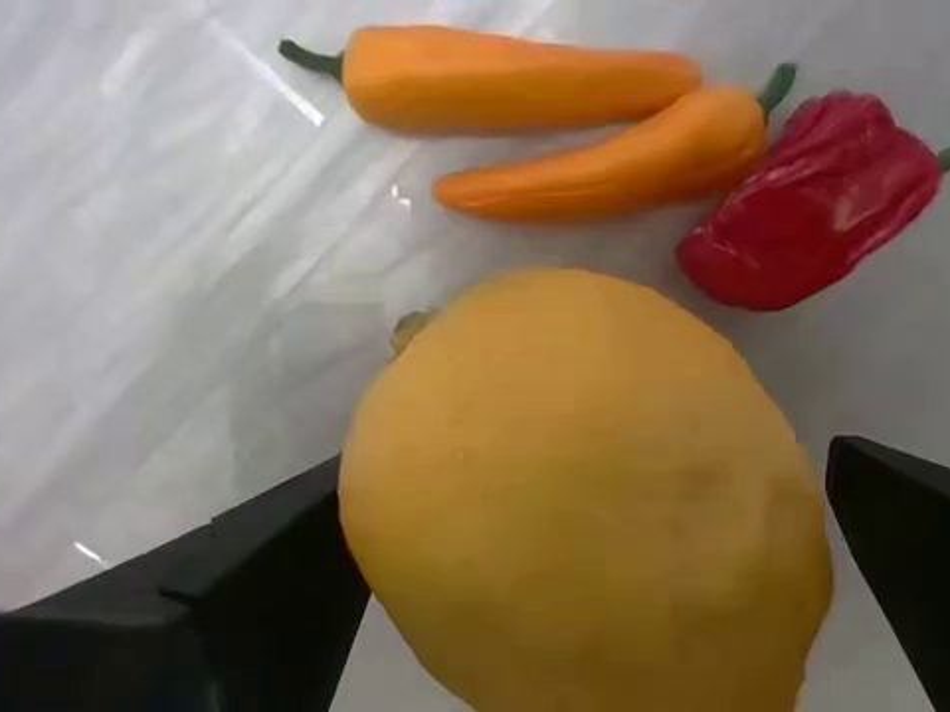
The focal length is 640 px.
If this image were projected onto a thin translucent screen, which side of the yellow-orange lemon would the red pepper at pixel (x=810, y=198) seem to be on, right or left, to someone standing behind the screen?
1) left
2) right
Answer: 1) left
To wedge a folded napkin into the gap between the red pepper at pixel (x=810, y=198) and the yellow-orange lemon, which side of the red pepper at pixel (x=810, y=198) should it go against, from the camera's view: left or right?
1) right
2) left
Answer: 2) left
